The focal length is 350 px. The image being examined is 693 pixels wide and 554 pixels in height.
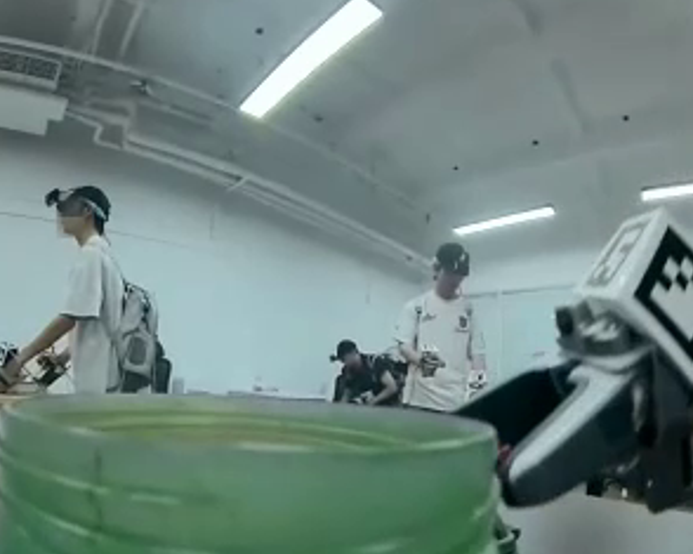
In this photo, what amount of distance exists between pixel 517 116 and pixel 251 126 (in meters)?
2.81

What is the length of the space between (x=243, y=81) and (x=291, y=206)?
135.2cm

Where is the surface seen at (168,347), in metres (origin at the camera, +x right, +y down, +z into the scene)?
(-1.628, 0.600, 2.965)

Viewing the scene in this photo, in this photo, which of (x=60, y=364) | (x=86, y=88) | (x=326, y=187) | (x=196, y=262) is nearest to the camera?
(x=60, y=364)

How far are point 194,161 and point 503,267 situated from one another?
4.48m

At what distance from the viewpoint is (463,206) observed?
19.189ft

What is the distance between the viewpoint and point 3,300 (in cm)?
201.1

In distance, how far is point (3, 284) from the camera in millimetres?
2041

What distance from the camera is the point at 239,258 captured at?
3.75 meters

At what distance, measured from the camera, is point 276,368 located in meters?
3.82

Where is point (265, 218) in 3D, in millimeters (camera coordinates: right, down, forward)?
(-896, -695, 4106)

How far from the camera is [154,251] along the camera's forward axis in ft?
10.07

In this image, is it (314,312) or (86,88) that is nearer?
(86,88)

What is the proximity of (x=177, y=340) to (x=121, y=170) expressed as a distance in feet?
5.68

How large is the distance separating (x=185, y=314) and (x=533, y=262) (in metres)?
4.75

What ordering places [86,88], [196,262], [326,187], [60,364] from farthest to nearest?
1. [326,187]
2. [196,262]
3. [86,88]
4. [60,364]

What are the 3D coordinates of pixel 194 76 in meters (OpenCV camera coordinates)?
(-1.289, -1.977, 3.148)

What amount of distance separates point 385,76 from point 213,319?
2892 millimetres

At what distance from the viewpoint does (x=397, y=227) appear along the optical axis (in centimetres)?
562.0

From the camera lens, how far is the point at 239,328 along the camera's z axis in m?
3.57

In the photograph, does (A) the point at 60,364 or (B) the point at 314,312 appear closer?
(A) the point at 60,364

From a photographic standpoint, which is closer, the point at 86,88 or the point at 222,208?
the point at 86,88

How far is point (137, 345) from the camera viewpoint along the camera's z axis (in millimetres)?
1259
